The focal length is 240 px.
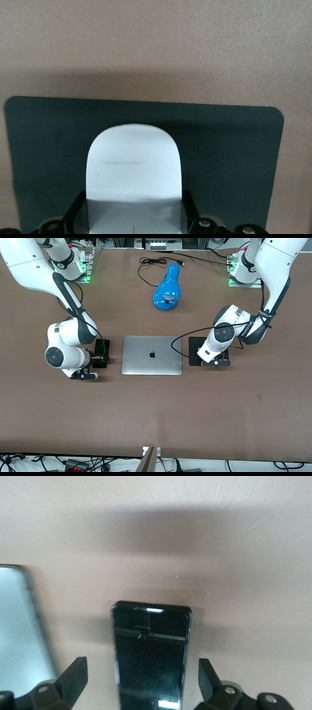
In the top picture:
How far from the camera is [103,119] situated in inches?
6.68

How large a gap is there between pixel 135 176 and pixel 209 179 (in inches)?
2.48

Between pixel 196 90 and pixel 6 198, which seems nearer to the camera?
pixel 196 90

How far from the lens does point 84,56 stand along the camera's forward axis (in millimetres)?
158

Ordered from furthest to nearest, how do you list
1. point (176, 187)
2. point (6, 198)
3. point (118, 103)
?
point (6, 198) > point (118, 103) > point (176, 187)

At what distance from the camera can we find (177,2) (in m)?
0.145

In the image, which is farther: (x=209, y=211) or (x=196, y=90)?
(x=209, y=211)

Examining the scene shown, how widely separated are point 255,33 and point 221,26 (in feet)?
0.071

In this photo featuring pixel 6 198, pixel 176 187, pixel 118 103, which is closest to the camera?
pixel 176 187

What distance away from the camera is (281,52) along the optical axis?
0.149 m

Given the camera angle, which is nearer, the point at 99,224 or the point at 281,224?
the point at 99,224

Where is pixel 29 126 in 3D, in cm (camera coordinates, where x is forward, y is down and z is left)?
(17.5, 0.7, 9.6)

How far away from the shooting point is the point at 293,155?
167 mm

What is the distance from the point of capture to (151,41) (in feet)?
0.501

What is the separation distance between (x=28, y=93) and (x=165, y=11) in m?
0.113

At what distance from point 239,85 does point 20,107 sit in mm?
158

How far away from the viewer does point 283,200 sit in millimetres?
177

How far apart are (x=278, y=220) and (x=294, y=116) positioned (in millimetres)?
82

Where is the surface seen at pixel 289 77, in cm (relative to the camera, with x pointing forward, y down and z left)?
(15.3, -2.6, -8.7)

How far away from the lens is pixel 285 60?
15.0cm

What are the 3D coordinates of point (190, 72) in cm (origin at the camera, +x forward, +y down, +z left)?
(15.7, -3.0, -2.3)

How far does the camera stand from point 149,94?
0.532 ft
